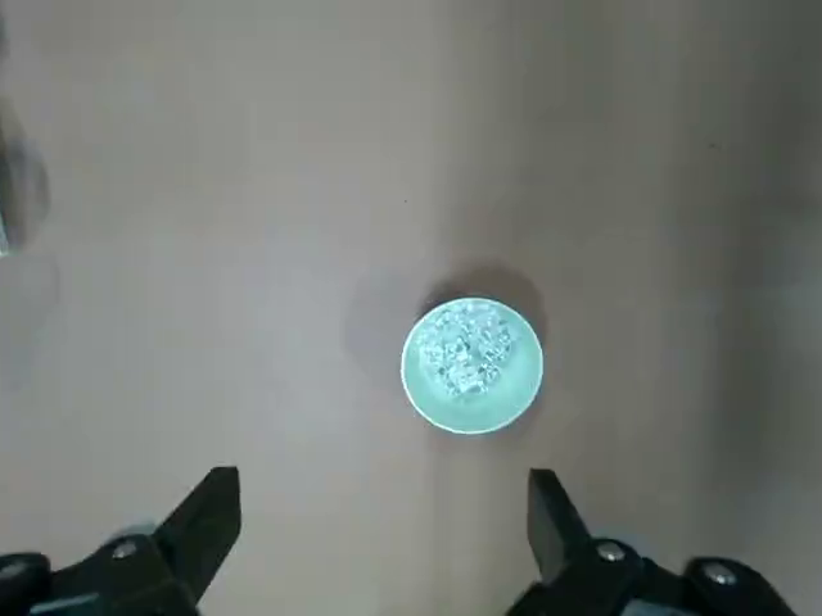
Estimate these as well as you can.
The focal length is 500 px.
Prompt: Do we move right or left to line up with the ice cubes?
Response: right

Prompt: Would a 20 centimetres advance of the TCP along its approach vector fall short of the ice cubes?
Response: Yes.

